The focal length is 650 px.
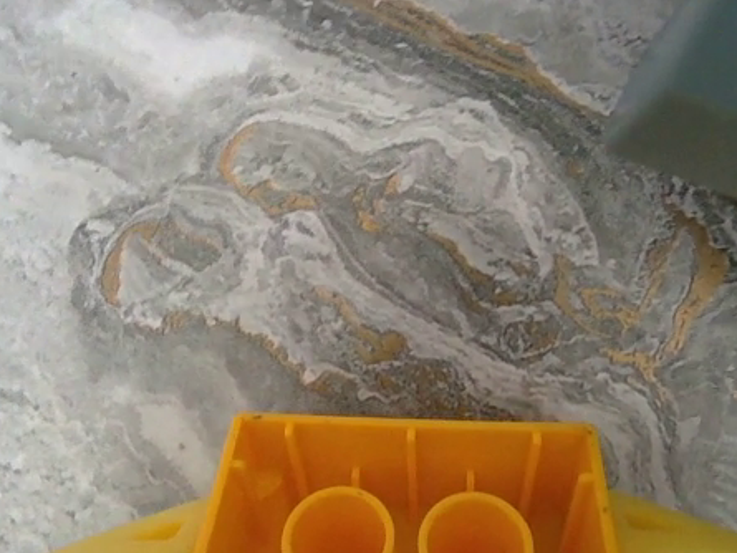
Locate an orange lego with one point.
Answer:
(401, 552)

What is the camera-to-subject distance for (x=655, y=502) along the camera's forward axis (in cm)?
9.4

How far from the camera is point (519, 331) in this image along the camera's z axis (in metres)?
0.097

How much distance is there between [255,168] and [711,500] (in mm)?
86

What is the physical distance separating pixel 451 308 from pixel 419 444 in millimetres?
24

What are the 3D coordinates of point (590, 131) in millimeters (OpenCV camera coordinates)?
(34, -22, 97)

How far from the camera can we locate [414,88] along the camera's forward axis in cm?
10.0

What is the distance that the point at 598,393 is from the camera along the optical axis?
0.095 meters

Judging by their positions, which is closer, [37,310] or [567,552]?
[567,552]

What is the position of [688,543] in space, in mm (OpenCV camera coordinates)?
(37, 31, 72)

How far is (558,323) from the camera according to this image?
0.316 feet

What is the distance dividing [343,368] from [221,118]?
4.4 cm

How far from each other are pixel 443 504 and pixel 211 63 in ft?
0.248

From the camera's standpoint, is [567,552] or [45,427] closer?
[567,552]

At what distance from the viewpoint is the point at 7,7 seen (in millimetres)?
110

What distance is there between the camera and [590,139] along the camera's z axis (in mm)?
97

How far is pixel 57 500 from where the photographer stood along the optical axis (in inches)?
4.16
